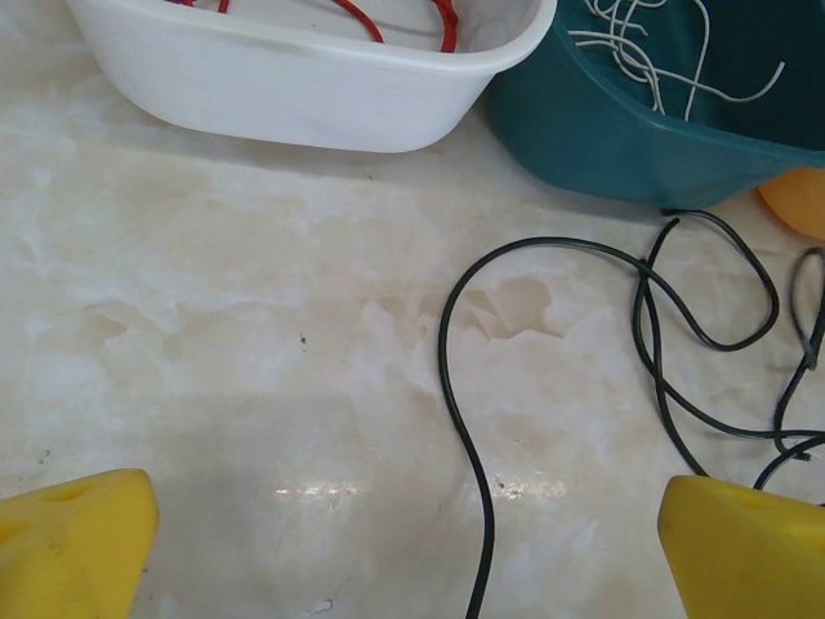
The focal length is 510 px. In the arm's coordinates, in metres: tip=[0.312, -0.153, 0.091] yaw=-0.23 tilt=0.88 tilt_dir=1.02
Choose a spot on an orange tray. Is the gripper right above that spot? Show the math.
Orange tray: pixel (798, 208)
Spot straight below the gripper: (321, 500)
Offset right in the picture ≈ 0.238 m
Offset up in the picture ≈ 0.148 m
Picture right, in the arm's axes = (cos(yaw), sin(yaw)) = (cos(-0.23), sin(-0.23)) = (0.974, -0.228)
Picture up, in the arm's axes = (-sin(yaw), cos(yaw)) = (0.228, 0.974)
Move = offset right × picture right + offset up × picture up = 0.238 × (0.974, -0.228) + 0.148 × (0.228, 0.974) = (0.266, 0.090) m
Goal = tip + move = (0.312, -0.153) + (0.266, 0.090) = (0.578, -0.063) m
Distance to move = √(0.266² + 0.090²) = 0.281 m
Lined up (within 0.02 m)? 0.281 ≥ 0.02, so no
